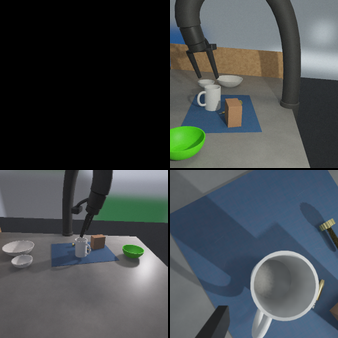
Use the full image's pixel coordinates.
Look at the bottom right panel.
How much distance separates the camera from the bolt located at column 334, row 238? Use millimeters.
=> Along the camera's viewing axis, the bolt located at column 334, row 238 is 231mm out.
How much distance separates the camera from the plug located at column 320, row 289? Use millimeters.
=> Along the camera's viewing axis, the plug located at column 320, row 289 is 228mm out.
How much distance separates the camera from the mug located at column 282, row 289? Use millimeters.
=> Along the camera's viewing axis, the mug located at column 282, row 289 is 232mm out.
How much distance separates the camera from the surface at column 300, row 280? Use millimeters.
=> Along the camera's viewing axis, the surface at column 300, row 280 is 189mm out.
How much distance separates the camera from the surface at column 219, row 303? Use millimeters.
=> Along the camera's viewing axis, the surface at column 219, row 303 is 232mm out.
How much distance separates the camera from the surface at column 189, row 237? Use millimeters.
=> Along the camera's viewing axis, the surface at column 189, row 237 is 241mm out.
